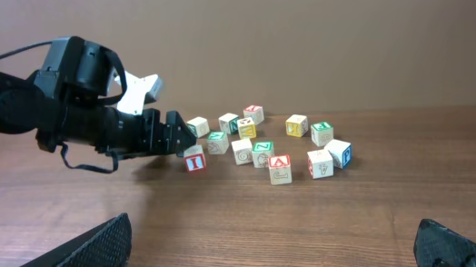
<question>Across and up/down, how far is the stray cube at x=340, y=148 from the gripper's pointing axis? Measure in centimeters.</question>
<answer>right 9.7 and down 14.2</answer>
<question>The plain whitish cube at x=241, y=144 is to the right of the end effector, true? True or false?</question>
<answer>False</answer>
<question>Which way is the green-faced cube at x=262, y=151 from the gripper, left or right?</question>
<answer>left</answer>
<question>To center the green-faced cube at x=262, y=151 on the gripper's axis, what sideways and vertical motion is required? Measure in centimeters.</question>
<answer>left 1.8 and down 15.6</answer>
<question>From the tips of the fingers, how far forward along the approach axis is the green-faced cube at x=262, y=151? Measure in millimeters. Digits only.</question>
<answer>327</answer>
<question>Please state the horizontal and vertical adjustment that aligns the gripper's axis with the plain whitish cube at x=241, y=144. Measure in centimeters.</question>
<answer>left 5.4 and down 15.8</answer>
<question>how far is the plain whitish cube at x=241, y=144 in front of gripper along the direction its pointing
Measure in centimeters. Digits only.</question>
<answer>35.1</answer>
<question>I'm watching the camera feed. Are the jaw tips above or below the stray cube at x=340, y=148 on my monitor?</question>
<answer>Below</answer>
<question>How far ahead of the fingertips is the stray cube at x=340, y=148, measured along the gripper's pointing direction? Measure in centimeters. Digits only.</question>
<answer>31.1</answer>
